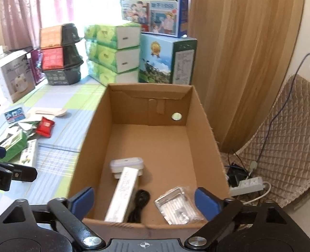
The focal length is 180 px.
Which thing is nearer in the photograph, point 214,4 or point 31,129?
point 31,129

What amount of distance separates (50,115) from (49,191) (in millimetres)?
300

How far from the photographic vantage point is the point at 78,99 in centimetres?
60.4

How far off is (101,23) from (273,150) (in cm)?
81.0

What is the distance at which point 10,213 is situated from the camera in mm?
56

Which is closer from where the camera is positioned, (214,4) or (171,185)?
(171,185)

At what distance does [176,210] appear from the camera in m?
0.300

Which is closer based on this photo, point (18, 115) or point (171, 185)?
point (171, 185)

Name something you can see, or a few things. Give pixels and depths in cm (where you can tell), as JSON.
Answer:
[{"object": "white carton", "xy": [122, 194], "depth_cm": 26.4}, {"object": "cardboard box", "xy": [202, 134], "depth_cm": 34.8}, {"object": "half-hidden black cable", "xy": [139, 205]}, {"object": "clear packet", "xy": [177, 205]}]

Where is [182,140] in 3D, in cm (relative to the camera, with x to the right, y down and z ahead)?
(7.2, 3.8, 46.7)

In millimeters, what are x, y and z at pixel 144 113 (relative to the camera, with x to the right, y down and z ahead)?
(-28, -32, 480)

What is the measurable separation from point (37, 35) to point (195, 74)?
5.082 ft

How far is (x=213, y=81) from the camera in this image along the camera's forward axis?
2.453 feet

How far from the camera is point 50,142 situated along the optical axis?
43.7 cm

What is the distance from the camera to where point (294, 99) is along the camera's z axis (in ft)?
1.793

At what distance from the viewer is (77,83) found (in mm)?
692

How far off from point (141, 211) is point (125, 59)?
45.4cm

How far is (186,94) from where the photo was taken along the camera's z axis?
442mm
